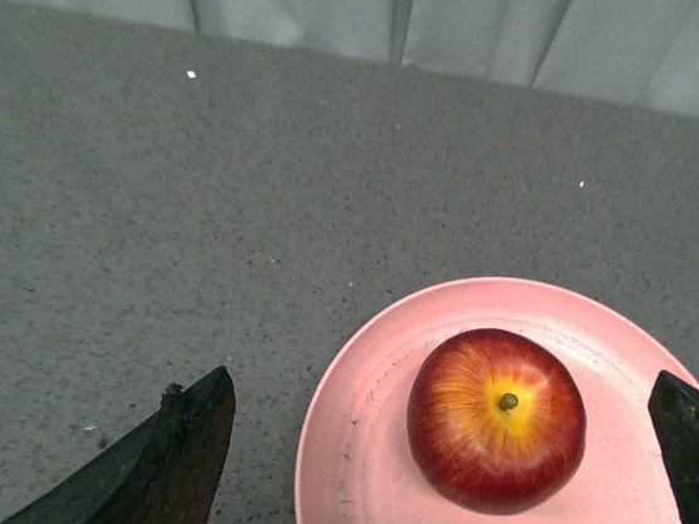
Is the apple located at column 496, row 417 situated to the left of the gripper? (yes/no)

No

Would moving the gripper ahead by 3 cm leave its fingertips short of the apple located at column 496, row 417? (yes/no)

Yes

